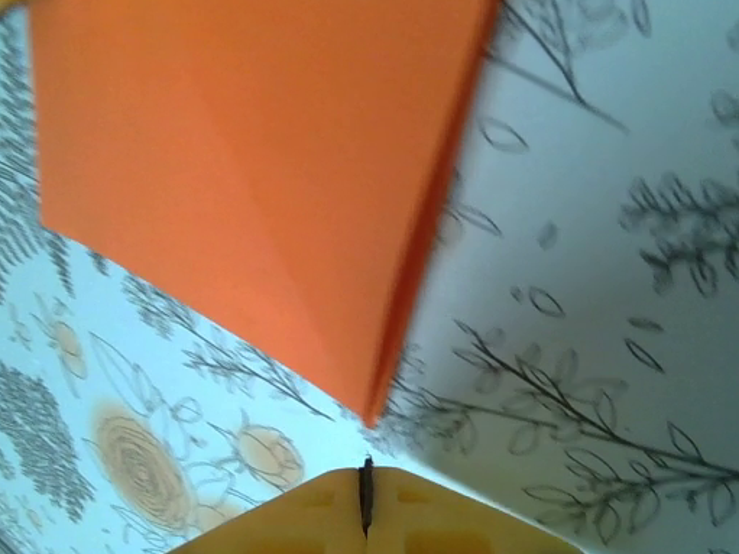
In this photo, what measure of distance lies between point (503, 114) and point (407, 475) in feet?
0.176

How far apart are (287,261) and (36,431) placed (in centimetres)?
14.6

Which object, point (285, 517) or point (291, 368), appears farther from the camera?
point (291, 368)

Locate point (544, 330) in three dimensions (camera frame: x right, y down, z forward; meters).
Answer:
(0.025, 0.008, 0.081)

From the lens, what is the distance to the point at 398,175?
83mm

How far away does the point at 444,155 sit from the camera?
0.259 ft

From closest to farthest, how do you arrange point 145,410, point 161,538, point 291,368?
point 291,368, point 145,410, point 161,538

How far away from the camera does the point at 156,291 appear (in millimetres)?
126

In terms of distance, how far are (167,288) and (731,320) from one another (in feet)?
0.339

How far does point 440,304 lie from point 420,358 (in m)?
0.011

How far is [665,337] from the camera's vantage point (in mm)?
72

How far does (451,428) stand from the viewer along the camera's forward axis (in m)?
0.095

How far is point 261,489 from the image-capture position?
0.431 ft

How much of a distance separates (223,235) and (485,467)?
0.063 meters

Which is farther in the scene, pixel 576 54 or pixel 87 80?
pixel 87 80

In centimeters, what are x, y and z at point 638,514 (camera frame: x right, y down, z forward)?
(4.0, 3.5, 8.3)

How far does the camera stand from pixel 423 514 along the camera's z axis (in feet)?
0.240

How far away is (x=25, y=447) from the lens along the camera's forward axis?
0.201 meters

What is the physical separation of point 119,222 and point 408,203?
7.2cm

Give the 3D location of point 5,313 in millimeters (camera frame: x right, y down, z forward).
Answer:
(-113, 11, 171)

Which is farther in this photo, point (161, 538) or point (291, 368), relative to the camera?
point (161, 538)

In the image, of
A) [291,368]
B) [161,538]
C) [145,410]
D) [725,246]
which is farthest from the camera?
[161,538]

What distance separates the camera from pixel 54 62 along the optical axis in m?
0.116
